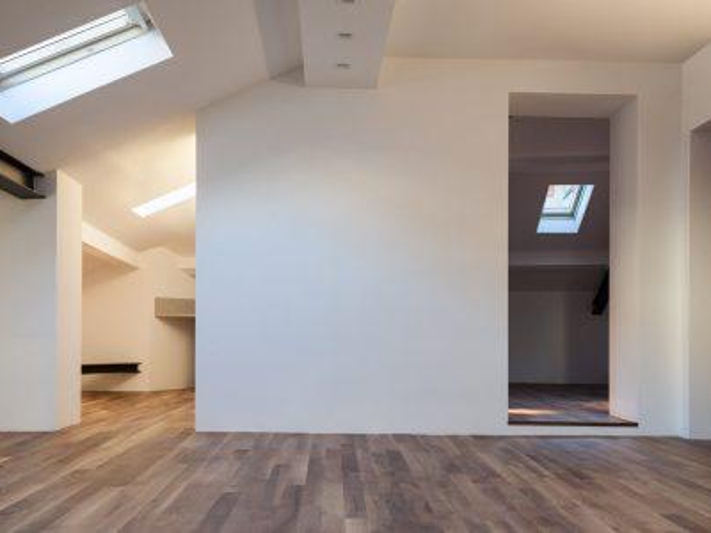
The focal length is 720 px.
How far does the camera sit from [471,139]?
20.4 feet

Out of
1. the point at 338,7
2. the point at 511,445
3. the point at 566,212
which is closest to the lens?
the point at 338,7

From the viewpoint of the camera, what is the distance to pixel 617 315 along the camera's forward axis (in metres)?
6.48

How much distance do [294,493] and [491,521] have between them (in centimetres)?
111

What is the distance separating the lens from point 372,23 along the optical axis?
482cm

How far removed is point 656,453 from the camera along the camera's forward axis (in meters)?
5.29

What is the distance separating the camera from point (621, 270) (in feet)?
21.1

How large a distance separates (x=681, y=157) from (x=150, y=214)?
579 centimetres

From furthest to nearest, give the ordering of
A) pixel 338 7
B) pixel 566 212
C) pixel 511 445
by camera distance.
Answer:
pixel 566 212
pixel 511 445
pixel 338 7

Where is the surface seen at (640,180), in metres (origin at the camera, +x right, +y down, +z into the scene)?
(2.42, -0.73, 6.21)

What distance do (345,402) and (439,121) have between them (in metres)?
2.52

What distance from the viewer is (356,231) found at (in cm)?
616

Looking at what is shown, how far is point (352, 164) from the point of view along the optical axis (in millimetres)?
6197

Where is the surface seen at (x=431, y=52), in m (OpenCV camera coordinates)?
(0.63, -1.80, 6.10)

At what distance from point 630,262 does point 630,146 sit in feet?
3.34

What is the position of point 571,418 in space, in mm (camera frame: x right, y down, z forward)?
(1898, 1337, 6420)

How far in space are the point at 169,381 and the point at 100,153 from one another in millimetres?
5191

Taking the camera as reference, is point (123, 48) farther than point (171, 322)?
No

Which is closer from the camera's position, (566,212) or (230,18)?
(230,18)

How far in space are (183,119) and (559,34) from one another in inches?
125

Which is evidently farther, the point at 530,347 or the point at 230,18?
the point at 530,347

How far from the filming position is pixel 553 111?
6.69 metres

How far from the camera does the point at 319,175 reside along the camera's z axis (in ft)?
20.3
